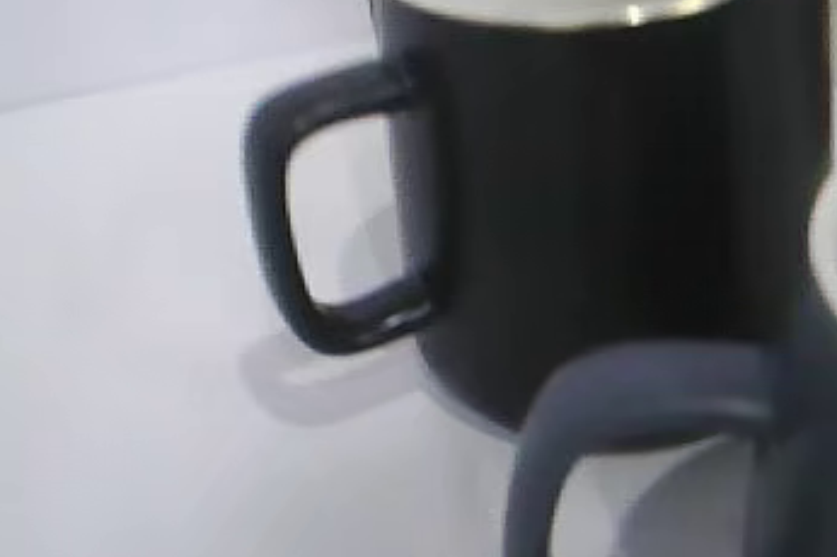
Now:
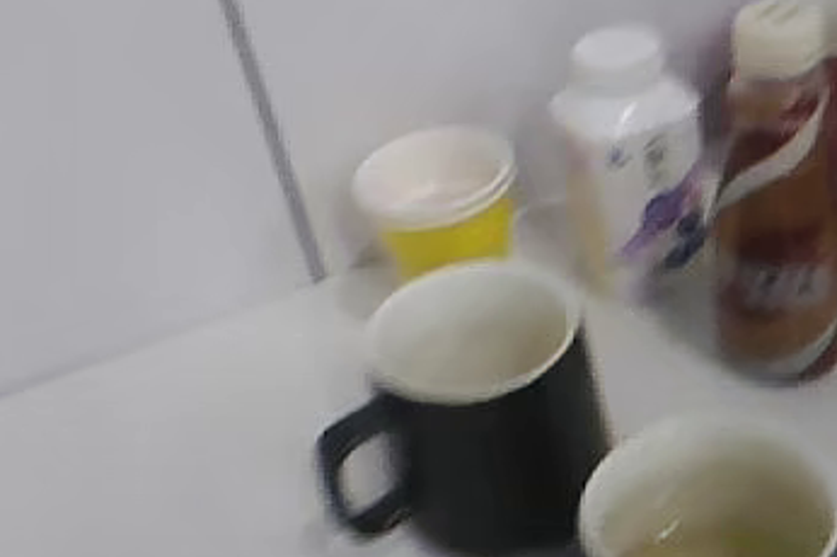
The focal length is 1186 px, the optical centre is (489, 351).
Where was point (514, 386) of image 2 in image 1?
[668, 11]
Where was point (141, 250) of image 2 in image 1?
out of view
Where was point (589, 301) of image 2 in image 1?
hidden
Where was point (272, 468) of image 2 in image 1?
[228, 256]
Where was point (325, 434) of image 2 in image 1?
[260, 105]
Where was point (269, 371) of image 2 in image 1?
hidden
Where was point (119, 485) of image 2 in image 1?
out of view
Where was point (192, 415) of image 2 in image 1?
[134, 178]
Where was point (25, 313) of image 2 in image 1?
out of view
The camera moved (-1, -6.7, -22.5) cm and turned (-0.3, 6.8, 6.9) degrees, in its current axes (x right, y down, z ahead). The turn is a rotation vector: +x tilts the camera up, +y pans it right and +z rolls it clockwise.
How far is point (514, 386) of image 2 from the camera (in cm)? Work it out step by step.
Same point in image 1: (668, 11)
Lens distortion: small
Corrected for the turn = (668, 11) rotated by (0.3, -6.8, -6.9) degrees = (484, -3)
Disparity in y = -3 - 386 = -389 px
Pixels from centre = -3 - 351 = -354 px
Depth = (focal length × move down - pixels from centre × move ahead) / disparity = (1186 × (-6.7) - (-354) × (-22.5)) / (-389) = (-7946.2 - 7965) / (-389) = -15911.2 / (-389) = 40.9 cm
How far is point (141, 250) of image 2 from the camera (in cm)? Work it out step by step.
Same point in image 1: out of view, so can't triangulate
Depth by eye ≈ 58.2 cm
